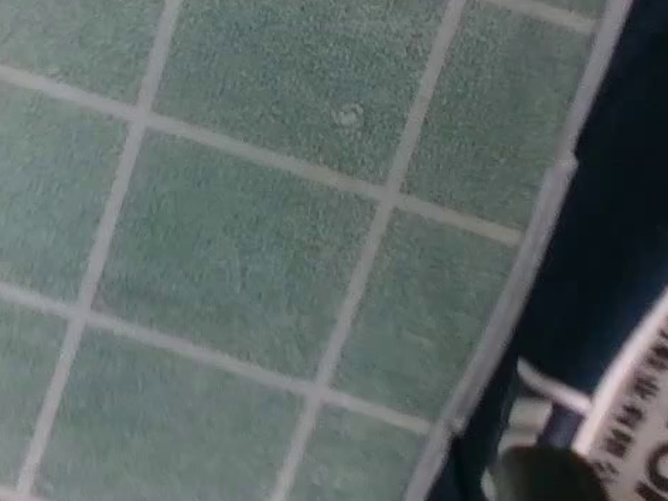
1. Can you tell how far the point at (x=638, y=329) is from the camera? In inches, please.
8.7 in.
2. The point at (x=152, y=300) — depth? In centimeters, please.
23.2 cm.
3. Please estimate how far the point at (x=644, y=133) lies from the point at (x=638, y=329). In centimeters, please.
3.3 cm.
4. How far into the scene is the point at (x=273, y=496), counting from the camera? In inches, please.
9.5 in.
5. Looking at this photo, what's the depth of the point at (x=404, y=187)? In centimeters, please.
22.8 cm.
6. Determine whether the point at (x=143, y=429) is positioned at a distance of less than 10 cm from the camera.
No.
